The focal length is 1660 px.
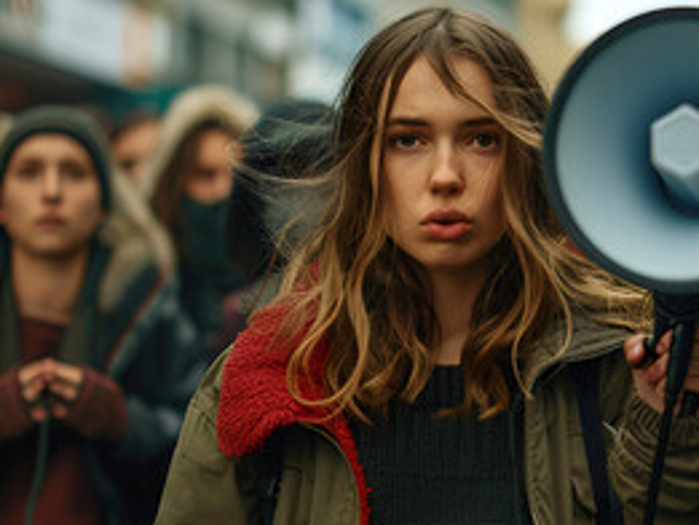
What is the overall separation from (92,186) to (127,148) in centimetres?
258

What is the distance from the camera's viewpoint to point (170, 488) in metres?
2.67

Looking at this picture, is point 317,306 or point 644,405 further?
point 317,306

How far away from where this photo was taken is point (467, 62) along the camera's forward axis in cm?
269

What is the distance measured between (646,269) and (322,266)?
0.93 m

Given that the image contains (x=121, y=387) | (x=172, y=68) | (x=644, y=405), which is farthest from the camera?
(x=172, y=68)

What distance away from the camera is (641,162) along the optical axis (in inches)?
84.0

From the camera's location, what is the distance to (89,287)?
4938 millimetres

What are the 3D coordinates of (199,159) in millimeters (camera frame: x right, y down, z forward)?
(-592, -408, 6624)

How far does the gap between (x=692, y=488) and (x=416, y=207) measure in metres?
0.64

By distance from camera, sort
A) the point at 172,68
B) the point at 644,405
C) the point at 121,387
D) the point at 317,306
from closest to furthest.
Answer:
the point at 644,405, the point at 317,306, the point at 121,387, the point at 172,68

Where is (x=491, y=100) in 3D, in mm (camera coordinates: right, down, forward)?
(229, -261, 2670)

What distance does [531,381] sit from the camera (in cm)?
250

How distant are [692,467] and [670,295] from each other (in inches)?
14.3

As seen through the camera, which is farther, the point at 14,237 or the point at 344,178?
the point at 14,237

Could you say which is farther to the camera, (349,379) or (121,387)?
(121,387)

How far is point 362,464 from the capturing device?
2.62 meters

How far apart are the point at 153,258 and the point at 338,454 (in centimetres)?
257

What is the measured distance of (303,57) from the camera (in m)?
36.2

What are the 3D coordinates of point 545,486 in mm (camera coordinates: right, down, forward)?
(291, 333, 2467)

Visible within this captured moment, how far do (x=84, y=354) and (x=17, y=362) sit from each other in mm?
209

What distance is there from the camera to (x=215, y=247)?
6.30 m

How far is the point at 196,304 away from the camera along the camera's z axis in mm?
6329
